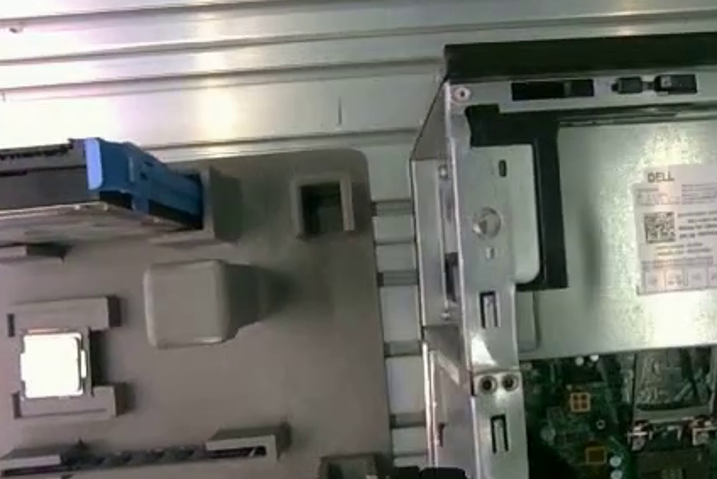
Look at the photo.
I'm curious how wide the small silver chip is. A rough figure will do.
about 0.03 m
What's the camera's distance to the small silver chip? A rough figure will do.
about 0.35 m
